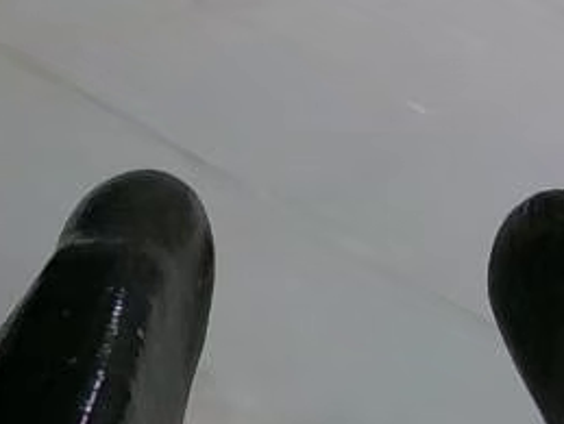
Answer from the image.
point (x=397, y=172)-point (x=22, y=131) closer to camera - Point (x=22, y=131).
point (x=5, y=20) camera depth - 11.5 inches.
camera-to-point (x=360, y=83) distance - 13.3 inches.
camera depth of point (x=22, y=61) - 10.7 inches.
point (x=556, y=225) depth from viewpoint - 3.7 inches.
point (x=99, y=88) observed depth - 10.7 inches.
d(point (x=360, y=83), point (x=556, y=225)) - 9.8 inches.
